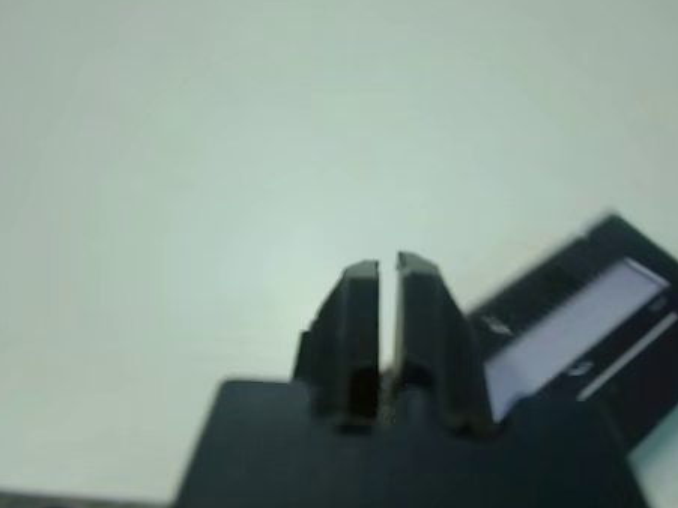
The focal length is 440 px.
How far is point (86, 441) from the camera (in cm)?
13.9
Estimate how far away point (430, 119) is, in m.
0.23
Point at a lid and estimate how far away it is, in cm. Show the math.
Location: (609, 328)
Opposite edges: (526, 271), (668, 413)
Size in pixels = √((668 - 526)² + (413 - 271)²) = 201 px
Actual size ≈ 5.8 cm
Depth = focal length · actual size / size in pixels = 440 · 5.8 / 201 = 12.7 cm
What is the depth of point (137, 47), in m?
0.26
